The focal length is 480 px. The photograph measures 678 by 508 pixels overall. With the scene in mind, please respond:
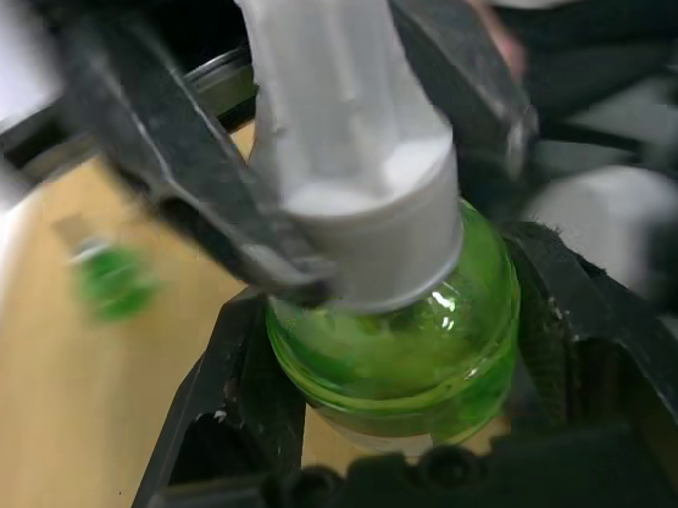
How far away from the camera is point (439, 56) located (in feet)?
0.203

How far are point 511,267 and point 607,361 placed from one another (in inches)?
0.75

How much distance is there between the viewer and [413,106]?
0.185 feet

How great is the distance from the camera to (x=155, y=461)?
0.061m

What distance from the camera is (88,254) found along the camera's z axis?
33.6 centimetres

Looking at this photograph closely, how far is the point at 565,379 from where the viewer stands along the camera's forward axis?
0.207ft

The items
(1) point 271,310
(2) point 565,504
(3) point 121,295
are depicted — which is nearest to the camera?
(2) point 565,504

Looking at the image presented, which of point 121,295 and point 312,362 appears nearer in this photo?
point 312,362

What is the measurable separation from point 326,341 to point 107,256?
0.308 meters

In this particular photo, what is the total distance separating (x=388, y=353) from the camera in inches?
2.56

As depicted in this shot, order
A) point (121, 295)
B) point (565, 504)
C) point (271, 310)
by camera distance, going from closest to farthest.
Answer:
point (565, 504) → point (271, 310) → point (121, 295)

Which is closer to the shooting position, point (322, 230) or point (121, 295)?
point (322, 230)

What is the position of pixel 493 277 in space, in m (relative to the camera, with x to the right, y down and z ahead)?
(0.022, 0.003, 0.069)

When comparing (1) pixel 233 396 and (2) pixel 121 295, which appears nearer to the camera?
(1) pixel 233 396

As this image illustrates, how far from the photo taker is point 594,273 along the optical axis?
0.225 ft

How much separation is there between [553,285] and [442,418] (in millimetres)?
25

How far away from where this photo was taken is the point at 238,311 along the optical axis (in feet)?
0.254

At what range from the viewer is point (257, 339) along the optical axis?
73 mm

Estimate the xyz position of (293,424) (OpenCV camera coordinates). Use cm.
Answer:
(-0.7, 2.7, 7.6)

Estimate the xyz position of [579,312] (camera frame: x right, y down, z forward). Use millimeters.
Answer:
(32, 8, 62)

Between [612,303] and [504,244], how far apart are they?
0.018 m

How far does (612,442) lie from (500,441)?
13 millimetres
